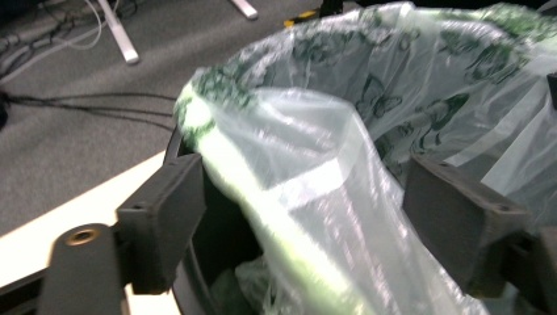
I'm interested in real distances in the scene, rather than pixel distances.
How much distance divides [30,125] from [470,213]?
1.738 meters

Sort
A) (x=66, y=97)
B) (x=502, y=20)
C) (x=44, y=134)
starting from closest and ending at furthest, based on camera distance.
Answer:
(x=502, y=20) < (x=44, y=134) < (x=66, y=97)

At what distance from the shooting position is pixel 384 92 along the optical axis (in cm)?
23.1

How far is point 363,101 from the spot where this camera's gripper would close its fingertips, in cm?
14.8

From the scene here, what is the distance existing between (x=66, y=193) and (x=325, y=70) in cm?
129.3

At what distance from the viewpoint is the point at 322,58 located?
0.215m

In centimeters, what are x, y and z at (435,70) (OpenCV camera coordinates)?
(11.5, -6.4, 20.6)

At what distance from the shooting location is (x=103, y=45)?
5.314 ft

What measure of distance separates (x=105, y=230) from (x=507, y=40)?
0.233m

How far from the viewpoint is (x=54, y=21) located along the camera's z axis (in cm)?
173.2

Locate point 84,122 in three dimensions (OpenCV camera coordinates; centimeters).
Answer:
(-90.7, -16.4, 132.7)

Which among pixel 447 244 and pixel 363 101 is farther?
pixel 363 101

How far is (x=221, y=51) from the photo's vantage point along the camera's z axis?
1.589 m

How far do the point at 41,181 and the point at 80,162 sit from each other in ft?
0.524

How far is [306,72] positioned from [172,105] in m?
1.295

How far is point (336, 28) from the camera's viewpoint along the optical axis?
8.08 inches

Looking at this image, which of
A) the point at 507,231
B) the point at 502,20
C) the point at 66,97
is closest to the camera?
the point at 507,231

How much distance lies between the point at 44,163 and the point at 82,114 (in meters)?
0.277

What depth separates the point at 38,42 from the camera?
1.633 meters

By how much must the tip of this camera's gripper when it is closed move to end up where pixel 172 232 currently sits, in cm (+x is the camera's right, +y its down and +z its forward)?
(-3.7, 1.2, -3.9)

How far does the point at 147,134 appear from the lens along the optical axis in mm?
1290

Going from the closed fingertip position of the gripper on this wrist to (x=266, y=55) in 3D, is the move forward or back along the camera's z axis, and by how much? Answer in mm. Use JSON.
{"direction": "forward", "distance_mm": 82}

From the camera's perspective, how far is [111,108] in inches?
53.98

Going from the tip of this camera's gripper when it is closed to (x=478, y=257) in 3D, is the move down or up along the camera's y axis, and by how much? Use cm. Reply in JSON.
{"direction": "down", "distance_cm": 1.7}

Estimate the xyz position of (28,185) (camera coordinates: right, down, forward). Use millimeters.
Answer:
(-1021, 114, 1154)

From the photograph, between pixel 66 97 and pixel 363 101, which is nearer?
pixel 363 101

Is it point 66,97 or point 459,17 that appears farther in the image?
point 66,97
